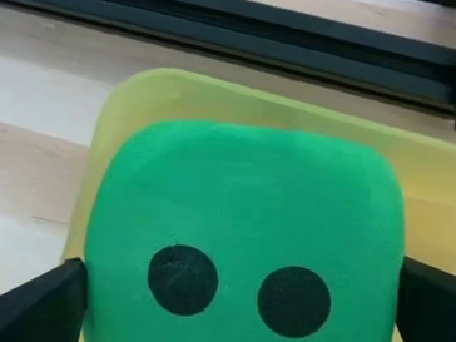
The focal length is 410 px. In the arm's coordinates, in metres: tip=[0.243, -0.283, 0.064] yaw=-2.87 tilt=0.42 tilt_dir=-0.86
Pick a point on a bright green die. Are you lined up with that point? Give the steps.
Bright green die: pixel (241, 296)
Where the gripper would land: (248, 282)
Error right in the image ≈ -0.001 m
Error up in the image ≈ -0.002 m
Image right, in the arm's axes = (cos(yaw), sin(yaw)) = (cos(-2.87), sin(-2.87)) = (-0.963, -0.268)
Image up, in the arm's axes = (-sin(yaw), cos(yaw)) = (0.268, -0.963)
Move = error right × image right + error up × image up = -0.001 × (-0.963, -0.268) + (-0.002) × (0.268, -0.963) = (0.000, 0.002) m
Goal = tip + move = (0.243, -0.283) + (0.000, 0.002) = (0.243, -0.281) m
Distance to move = √(0.000² + 0.002²) = 0.002 m
Lined up (within 0.02 m)? 0.002 < 0.02, so yes
